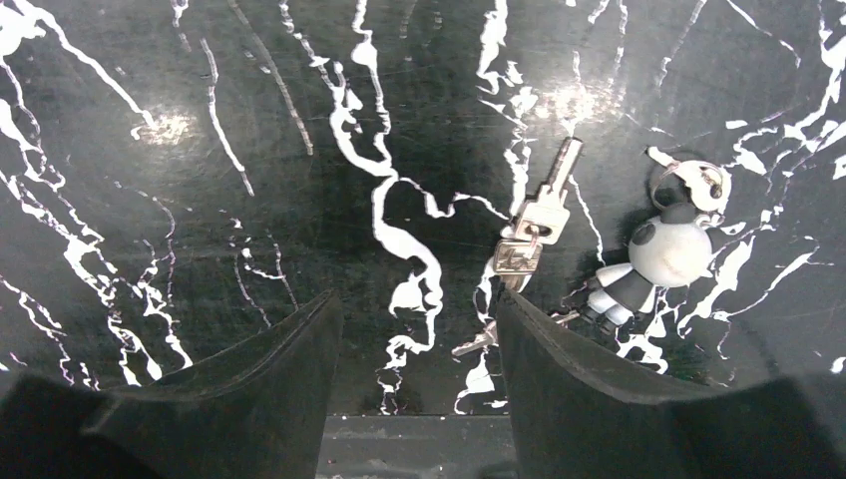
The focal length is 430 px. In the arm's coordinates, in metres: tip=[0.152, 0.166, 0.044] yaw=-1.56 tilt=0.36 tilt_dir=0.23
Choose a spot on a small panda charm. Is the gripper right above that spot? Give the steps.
Small panda charm: pixel (673, 244)
Going straight down, the gripper lands at: (423, 254)
Offset right in the picture ≈ 0.089 m
Offset up in the picture ≈ 0.014 m
Picture right, in the arm's axes = (cos(yaw), sin(yaw)) = (cos(-1.56), sin(-1.56)) = (0.011, -1.000)
Picture up, in the arm's axes = (-sin(yaw), cos(yaw)) = (1.000, 0.011)
Move = offset right × picture right + offset up × picture up = 0.089 × (0.011, -1.000) + 0.014 × (1.000, 0.011) = (0.015, -0.089) m
Target = tip + move = (0.152, 0.166) + (0.015, -0.089) = (0.167, 0.077) m
Length of the move = √(0.015² + (-0.089)²) = 0.090 m
Lined up (within 0.02 m)? 0.090 ≥ 0.02, so no
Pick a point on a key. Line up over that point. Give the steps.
Key: pixel (545, 214)
Going straight down, the gripper lands at: (423, 254)
Offset right in the picture ≈ 0.045 m
Offset up in the picture ≈ 0.020 m
Picture right, in the arm's axes = (cos(yaw), sin(yaw)) = (cos(-1.56), sin(-1.56)) = (0.011, -1.000)
Picture up, in the arm's axes = (-sin(yaw), cos(yaw)) = (1.000, 0.011)
Move = offset right × picture right + offset up × picture up = 0.045 × (0.011, -1.000) + 0.020 × (1.000, 0.011) = (0.020, -0.045) m
Target = tip + move = (0.152, 0.166) + (0.020, -0.045) = (0.172, 0.121) m
Length of the move = √(0.020² + (-0.045)²) = 0.049 m
Lined up to begin with (within 0.02 m)? 0.049 ≥ 0.02, so no
